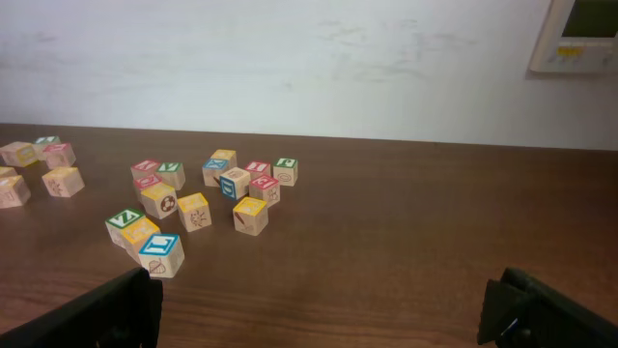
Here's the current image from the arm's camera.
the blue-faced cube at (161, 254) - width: 4.2 centimeters
